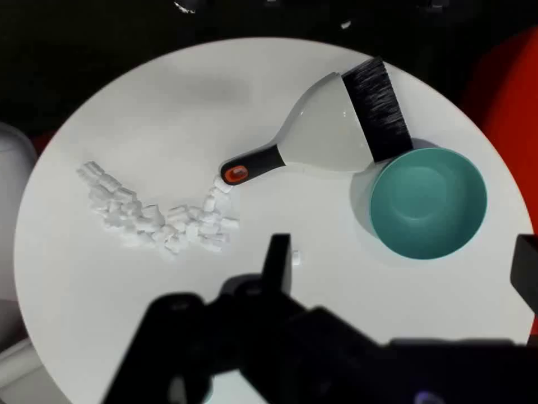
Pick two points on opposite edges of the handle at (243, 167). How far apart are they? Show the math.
Physical span: about 9.8 cm
Edges: (221, 177), (279, 153)
Span in the image = sqrt((279 - 221)^2 + (177 - 153)^2) = 63 px
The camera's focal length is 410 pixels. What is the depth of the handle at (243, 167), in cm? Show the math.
Depth = focal length * physical span / span in the image = 410 * 9.8 / 63 = 63.8 cm
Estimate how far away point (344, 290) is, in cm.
72.4
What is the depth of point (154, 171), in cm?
64.6
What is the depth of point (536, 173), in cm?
89.6
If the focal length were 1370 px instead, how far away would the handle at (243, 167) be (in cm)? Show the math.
Depth = focal length * physical span / span in the image = 1370 * 9.8 / 63 = 213.1 cm
